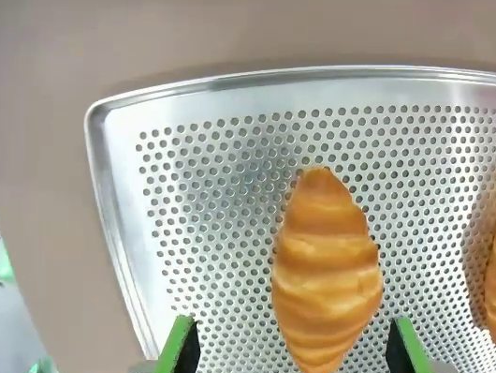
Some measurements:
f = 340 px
* **the golden croissant-shaped bread located at [327, 277] breadth:** 6.2 cm
